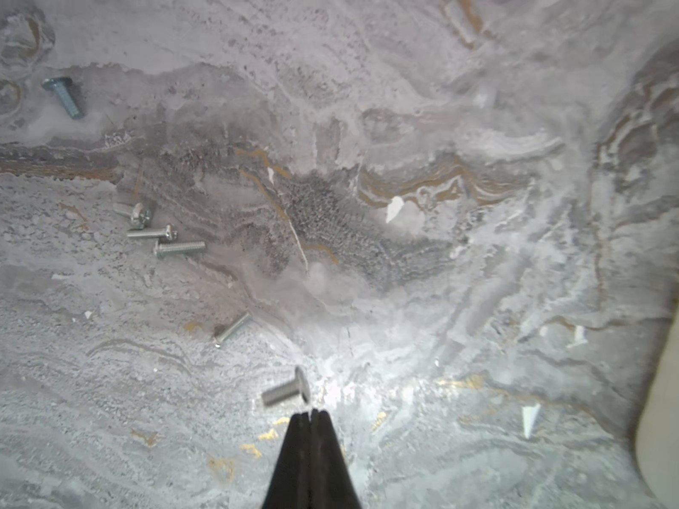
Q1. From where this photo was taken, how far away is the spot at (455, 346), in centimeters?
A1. The camera is 15.6 cm from the spot at (455, 346).

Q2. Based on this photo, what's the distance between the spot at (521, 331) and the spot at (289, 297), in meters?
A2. Somewhere around 0.123 m.

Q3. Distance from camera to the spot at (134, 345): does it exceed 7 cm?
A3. yes

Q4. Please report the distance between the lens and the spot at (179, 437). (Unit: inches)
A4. Around 5.5 in.

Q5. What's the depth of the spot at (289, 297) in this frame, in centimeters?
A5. About 14.0 cm.

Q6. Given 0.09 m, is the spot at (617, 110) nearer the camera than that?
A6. no

